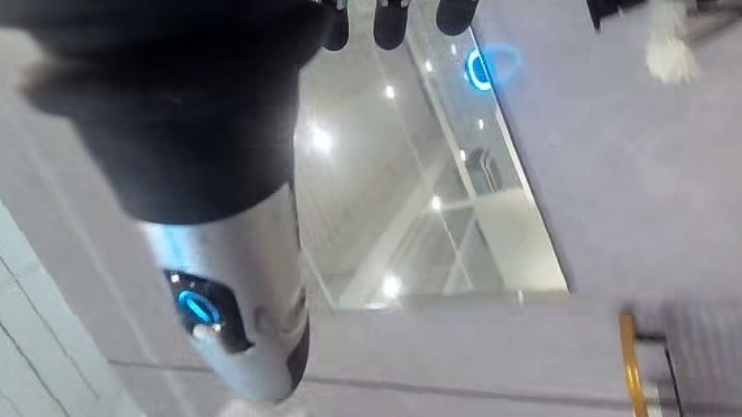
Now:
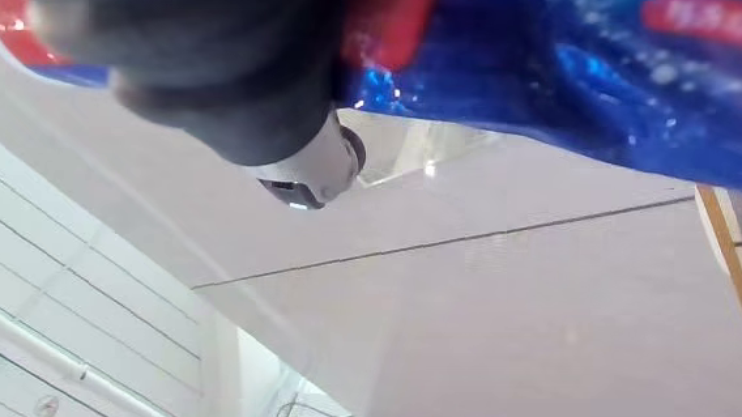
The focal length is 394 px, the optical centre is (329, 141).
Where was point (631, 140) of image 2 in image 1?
moved
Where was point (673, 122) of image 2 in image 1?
out of view
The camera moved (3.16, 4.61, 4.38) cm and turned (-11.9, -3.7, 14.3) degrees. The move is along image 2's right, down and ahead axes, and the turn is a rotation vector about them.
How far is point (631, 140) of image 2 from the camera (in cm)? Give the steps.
Match in image 1: it moved, so can't triangulate
Estimated depth: about 6.1 cm
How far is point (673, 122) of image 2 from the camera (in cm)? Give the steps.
Match in image 1: out of view, so can't triangulate
Estimated depth: about 5.9 cm
